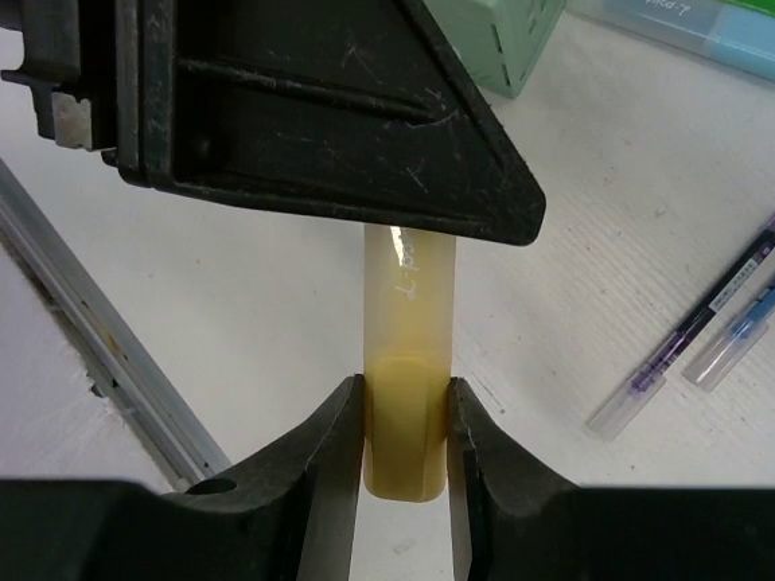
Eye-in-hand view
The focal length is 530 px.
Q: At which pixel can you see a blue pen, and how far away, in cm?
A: (x=774, y=297), 25.0 centimeters
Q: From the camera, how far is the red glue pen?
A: Not in the image
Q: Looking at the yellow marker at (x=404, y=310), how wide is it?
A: 2.3 centimeters
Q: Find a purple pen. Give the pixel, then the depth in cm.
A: (x=693, y=323), 25.9 centimeters
